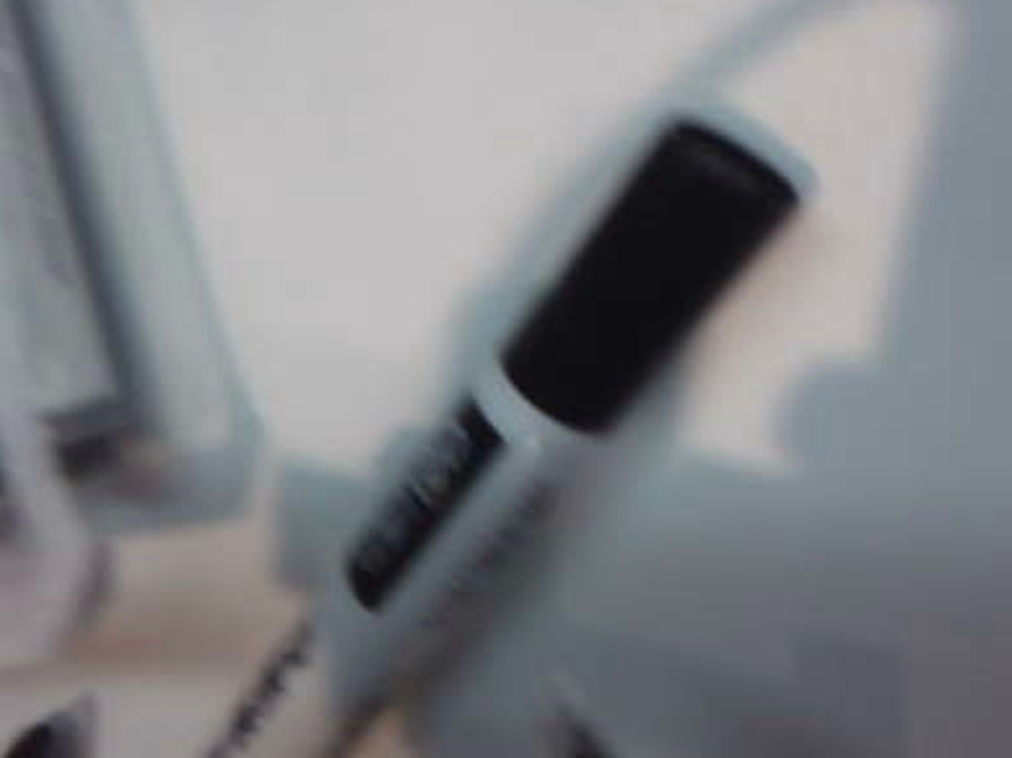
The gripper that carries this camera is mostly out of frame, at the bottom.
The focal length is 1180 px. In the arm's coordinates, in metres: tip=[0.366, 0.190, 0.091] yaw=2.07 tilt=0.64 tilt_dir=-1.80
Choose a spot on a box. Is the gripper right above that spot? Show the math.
Box: pixel (138, 333)
Spot straight below the gripper: (570, 535)
Gap right in the image ≈ -0.064 m
Gap up in the image ≈ 0.018 m
Image right, in the arm's axes = (cos(yaw), sin(yaw)) = (cos(2.07), sin(2.07)) = (-0.479, 0.878)
Image up, in the arm's axes = (-sin(yaw), cos(yaw)) = (-0.878, -0.479)
Move = gap right × image right + gap up × image up = -0.064 × (-0.479, 0.878) + 0.018 × (-0.878, -0.479) = (0.015, -0.065) m
Target = tip + move = (0.366, 0.190) + (0.015, -0.065) = (0.381, 0.125) m
Distance to move = √(0.015² + (-0.065)²) = 0.067 m
Lined up (within 0.02 m)? 0.067 ≥ 0.02, so no
